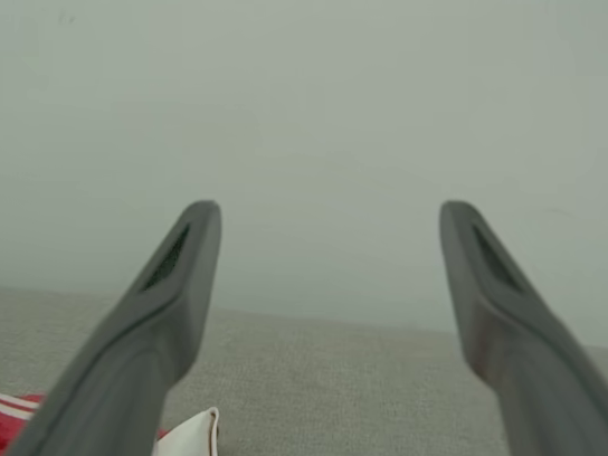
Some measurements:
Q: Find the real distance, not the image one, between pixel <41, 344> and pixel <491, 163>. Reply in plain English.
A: I'd say 18.2 inches.
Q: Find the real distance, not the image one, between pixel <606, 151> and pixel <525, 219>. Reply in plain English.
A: I'd say 4.3 inches.
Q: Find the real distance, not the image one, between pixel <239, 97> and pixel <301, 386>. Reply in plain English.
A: I'd say 13.1 inches.
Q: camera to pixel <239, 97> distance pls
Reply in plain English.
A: It's roughly 23.6 inches from the lens.
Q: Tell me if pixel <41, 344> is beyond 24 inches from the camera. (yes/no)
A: No.
